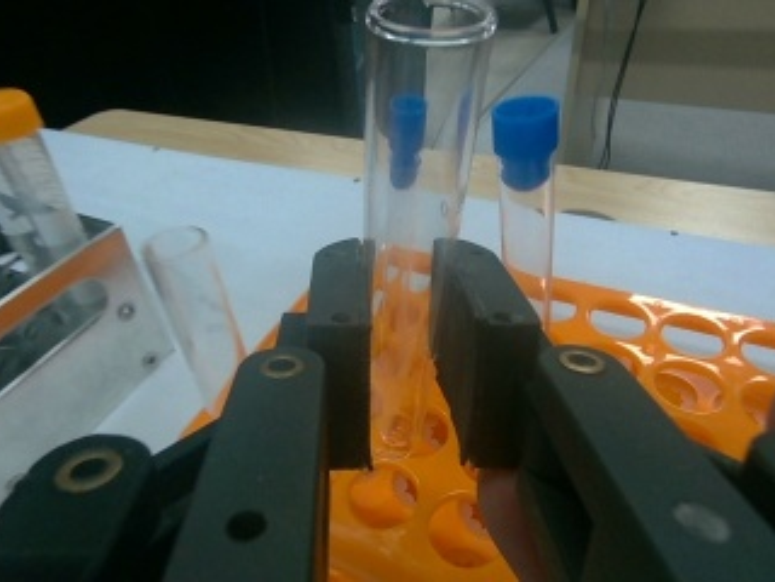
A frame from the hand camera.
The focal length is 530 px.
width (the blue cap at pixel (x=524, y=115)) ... 0.014 m
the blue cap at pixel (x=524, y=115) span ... 0.022 m
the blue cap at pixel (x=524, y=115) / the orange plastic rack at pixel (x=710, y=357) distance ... 0.104 m
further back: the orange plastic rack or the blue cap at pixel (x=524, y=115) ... the orange plastic rack
